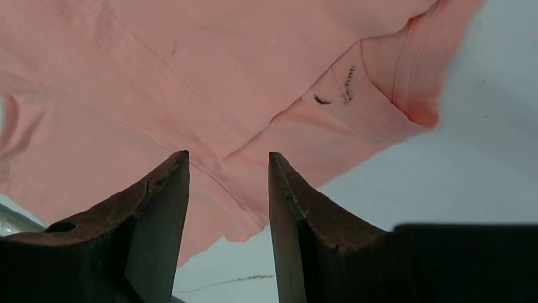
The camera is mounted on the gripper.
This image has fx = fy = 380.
What distance is the pink cloth @ <143, 24> from the robot's fingertips? Use cm. Write numbers in words.
fourteen centimetres

